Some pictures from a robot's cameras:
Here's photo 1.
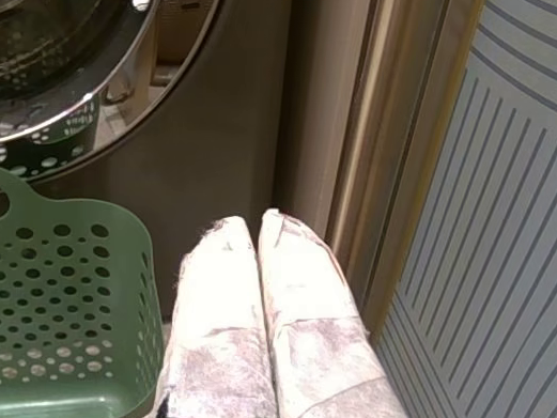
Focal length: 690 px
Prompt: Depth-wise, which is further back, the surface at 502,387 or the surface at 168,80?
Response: the surface at 168,80

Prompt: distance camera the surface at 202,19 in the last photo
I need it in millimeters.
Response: about 668 mm

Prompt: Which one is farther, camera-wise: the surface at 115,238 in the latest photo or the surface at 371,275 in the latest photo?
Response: the surface at 115,238 in the latest photo

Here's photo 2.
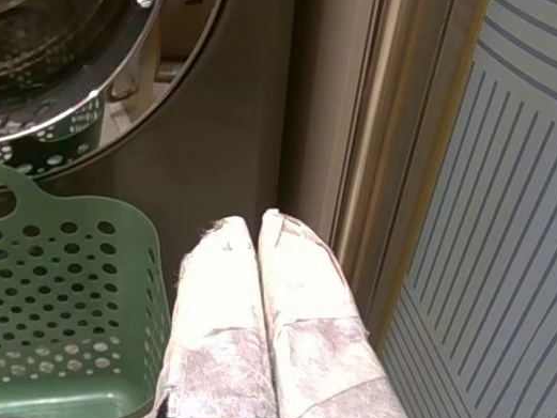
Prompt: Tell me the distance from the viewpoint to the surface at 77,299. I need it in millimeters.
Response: about 777 mm

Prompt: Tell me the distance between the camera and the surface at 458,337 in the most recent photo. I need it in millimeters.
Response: about 412 mm

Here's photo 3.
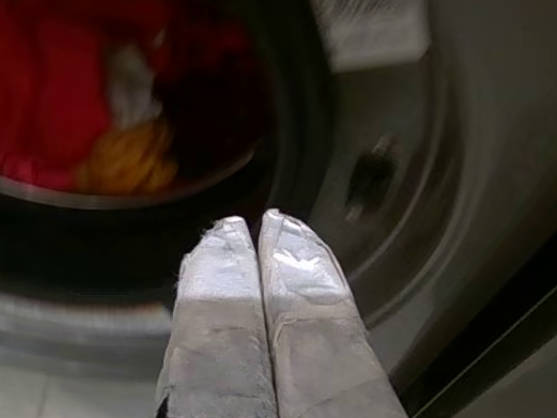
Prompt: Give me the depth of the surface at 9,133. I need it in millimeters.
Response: about 617 mm

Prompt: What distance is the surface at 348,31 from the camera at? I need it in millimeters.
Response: about 319 mm

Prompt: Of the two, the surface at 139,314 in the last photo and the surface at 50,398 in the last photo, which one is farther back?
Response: the surface at 50,398 in the last photo

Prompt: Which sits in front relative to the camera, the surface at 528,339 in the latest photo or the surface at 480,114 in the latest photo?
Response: the surface at 480,114 in the latest photo

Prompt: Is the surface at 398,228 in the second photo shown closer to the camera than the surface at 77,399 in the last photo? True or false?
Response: true

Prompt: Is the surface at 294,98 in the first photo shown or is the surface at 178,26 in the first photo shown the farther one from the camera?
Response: the surface at 294,98 in the first photo shown

